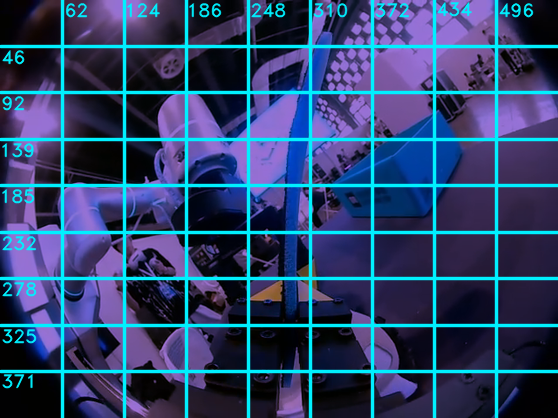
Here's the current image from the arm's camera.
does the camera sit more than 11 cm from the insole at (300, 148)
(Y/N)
N
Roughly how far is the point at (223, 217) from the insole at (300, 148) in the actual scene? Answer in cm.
About 12.0 cm
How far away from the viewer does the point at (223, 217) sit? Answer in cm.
About 16.5 cm
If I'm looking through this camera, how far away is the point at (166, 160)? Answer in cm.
About 22.1 cm
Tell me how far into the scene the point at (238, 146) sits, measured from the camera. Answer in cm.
About 175.7 cm
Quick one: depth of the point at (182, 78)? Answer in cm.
About 309.4 cm
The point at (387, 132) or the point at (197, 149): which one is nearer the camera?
The point at (197, 149)
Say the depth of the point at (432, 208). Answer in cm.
About 29.7 cm
